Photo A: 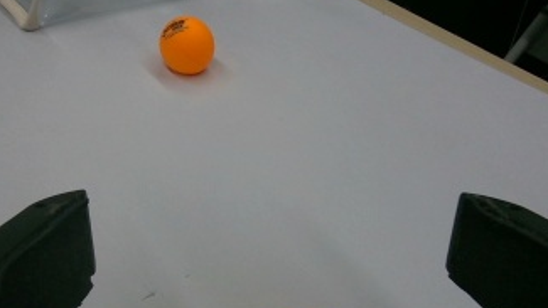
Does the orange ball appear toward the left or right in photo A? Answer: left
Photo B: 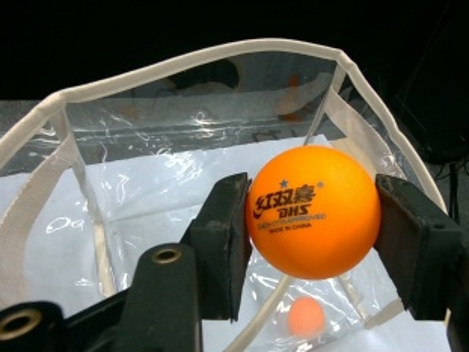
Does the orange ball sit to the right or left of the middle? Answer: right
